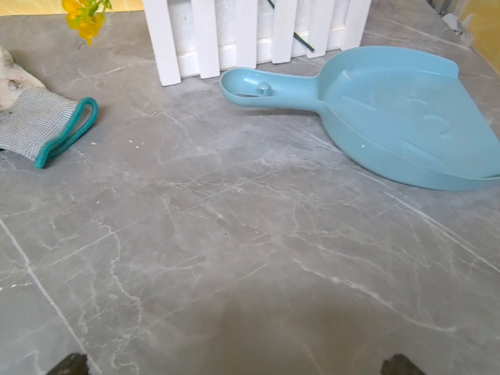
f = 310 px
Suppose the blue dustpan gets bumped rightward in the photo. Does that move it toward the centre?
No
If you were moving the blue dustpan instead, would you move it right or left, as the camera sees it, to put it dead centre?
Left
